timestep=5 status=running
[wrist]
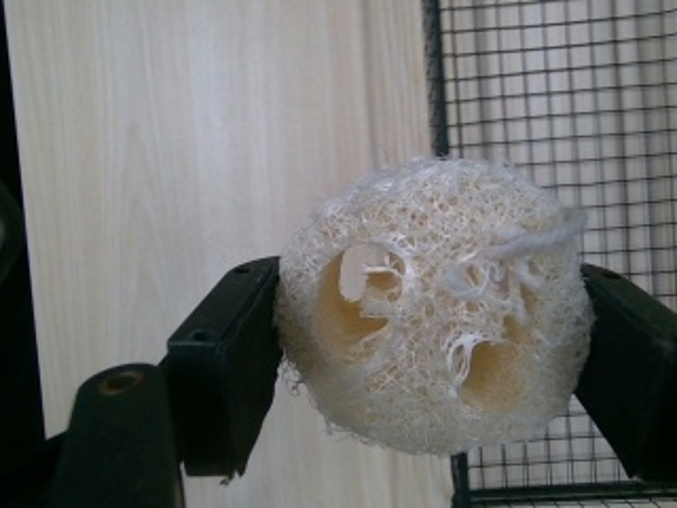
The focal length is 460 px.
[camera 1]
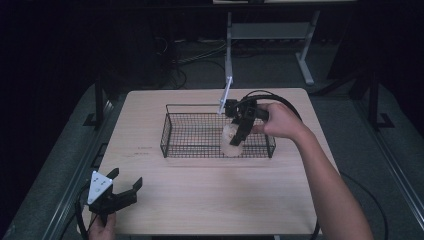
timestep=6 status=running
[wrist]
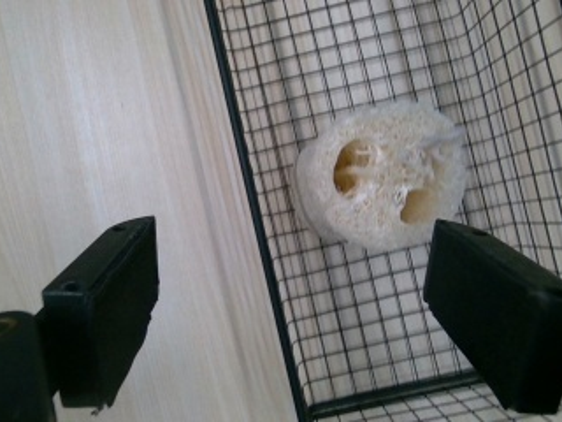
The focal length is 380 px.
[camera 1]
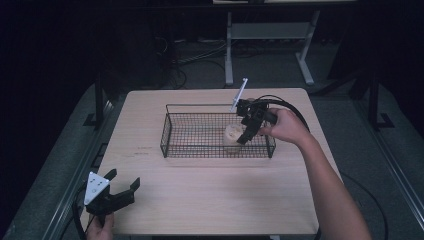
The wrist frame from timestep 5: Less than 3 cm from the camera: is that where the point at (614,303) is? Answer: No.
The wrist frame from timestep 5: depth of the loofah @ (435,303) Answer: Looks like 7.0 cm.
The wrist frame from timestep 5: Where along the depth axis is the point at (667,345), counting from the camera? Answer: 6.1 cm from the camera.
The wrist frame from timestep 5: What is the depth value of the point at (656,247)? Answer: I'd say 24.5 cm.
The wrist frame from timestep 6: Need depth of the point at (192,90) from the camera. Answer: I'd estimate 23.5 cm.
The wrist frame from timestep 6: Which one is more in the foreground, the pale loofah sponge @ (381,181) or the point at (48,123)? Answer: I'd say the pale loofah sponge @ (381,181).
